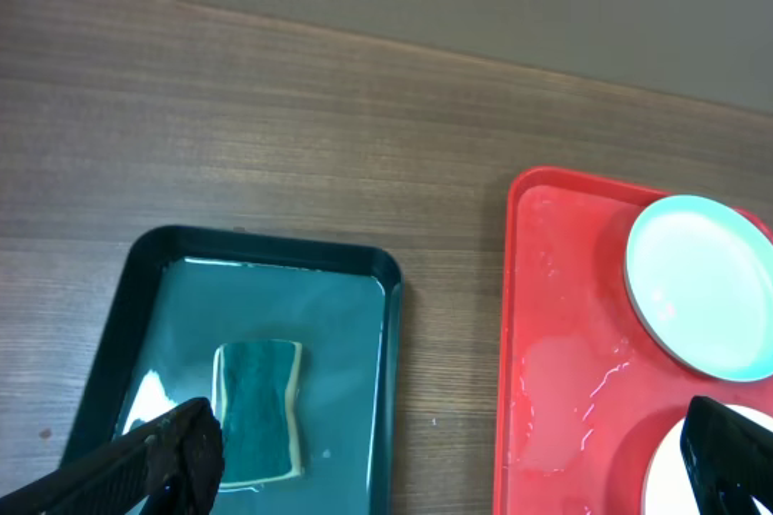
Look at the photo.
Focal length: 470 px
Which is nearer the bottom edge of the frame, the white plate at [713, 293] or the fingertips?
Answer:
the fingertips
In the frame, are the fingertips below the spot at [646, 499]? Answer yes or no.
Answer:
no
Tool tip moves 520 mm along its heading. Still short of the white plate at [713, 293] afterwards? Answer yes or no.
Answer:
no
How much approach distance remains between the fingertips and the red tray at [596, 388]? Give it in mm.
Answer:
227
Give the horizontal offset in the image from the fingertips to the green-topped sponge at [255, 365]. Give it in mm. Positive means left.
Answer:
130
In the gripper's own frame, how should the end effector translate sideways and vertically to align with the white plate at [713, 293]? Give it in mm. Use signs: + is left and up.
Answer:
(-253, -155)
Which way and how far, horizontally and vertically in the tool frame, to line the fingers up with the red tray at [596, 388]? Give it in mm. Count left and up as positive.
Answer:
(-120, -193)
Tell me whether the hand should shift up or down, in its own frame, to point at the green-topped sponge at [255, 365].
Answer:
down
